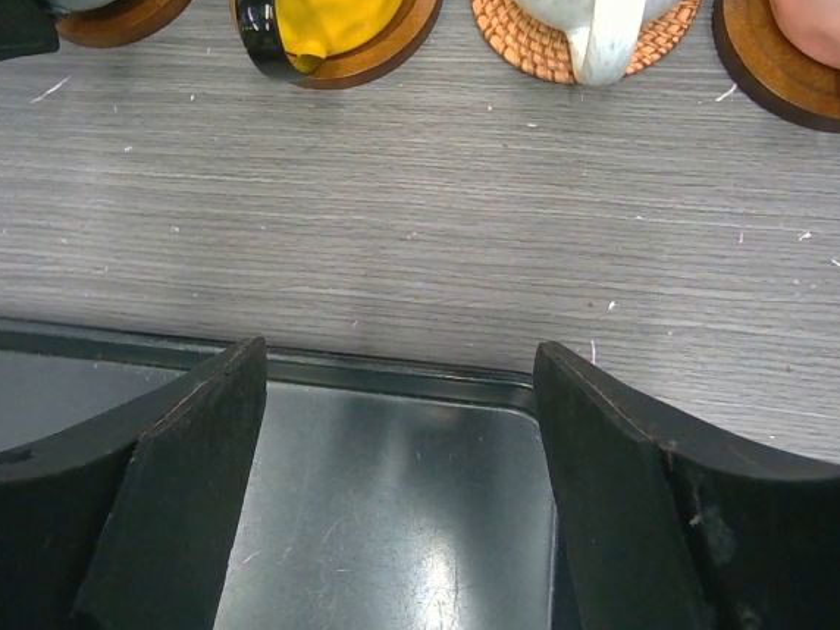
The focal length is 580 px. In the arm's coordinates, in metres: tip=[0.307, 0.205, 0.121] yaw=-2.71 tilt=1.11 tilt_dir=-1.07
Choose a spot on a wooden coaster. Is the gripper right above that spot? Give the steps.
Wooden coaster: pixel (820, 97)
Spot straight below the gripper: (432, 377)
Error right in the image: about 0.167 m
Error up in the image: about 0.116 m
Image right, in the arm's axes = (cos(yaw), sin(yaw)) = (cos(-2.71), sin(-2.71)) = (-0.908, -0.418)
Image up, in the arm's axes = (-sin(yaw), cos(yaw)) = (0.418, -0.908)
Move = error right * image right + error up * image up = 0.167 * (-0.908, -0.418) + 0.116 * (0.418, -0.908) = (-0.103, -0.175) m
New position = tip + move = (0.307, 0.205) + (-0.103, -0.175) = (0.204, 0.030) m
Length of the move = sqrt((-0.103)^2 + (-0.175)^2) = 0.203 m
Lined up (within 0.02 m)? 0.203 >= 0.02, so no
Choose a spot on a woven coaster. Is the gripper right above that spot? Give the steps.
Woven coaster: pixel (536, 49)
Spot straight below the gripper: (432, 377)
Error right in the image: about 0.051 m
Error up in the image: about 0.153 m
Image right, in the arm's axes = (cos(yaw), sin(yaw)) = (cos(-2.71), sin(-2.71)) = (-0.908, -0.418)
Image up, in the arm's axes = (-sin(yaw), cos(yaw)) = (0.418, -0.908)
Move = error right * image right + error up * image up = 0.051 * (-0.908, -0.418) + 0.153 * (0.418, -0.908) = (0.018, -0.160) m
New position = tip + move = (0.307, 0.205) + (0.018, -0.160) = (0.325, 0.045) m
Length of the move = sqrt(0.018^2 + (-0.160)^2) = 0.161 m
Lined up (within 0.02 m)? 0.161 >= 0.02, so no
